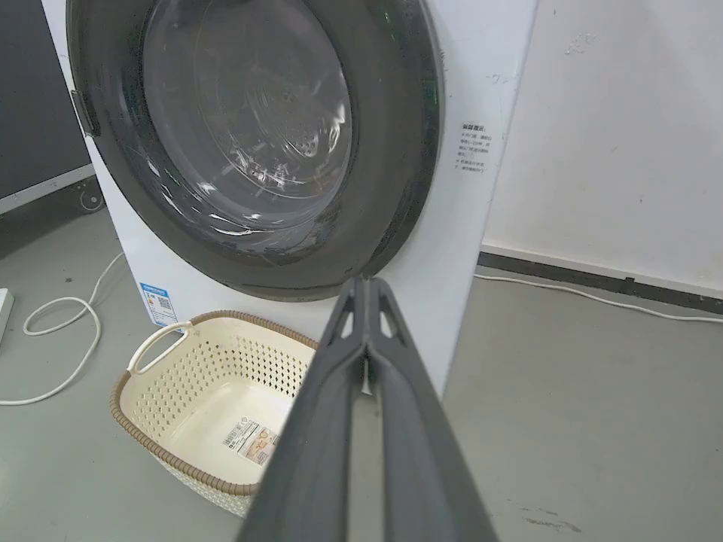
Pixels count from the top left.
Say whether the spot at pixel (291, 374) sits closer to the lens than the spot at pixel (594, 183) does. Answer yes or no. yes
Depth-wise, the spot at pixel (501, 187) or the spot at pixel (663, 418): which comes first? Looking at the spot at pixel (501, 187) and the spot at pixel (663, 418), what sits nearer the lens is the spot at pixel (663, 418).
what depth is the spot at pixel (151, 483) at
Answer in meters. The z-distance from the camera to the spot at pixel (151, 483) is 0.541 m.
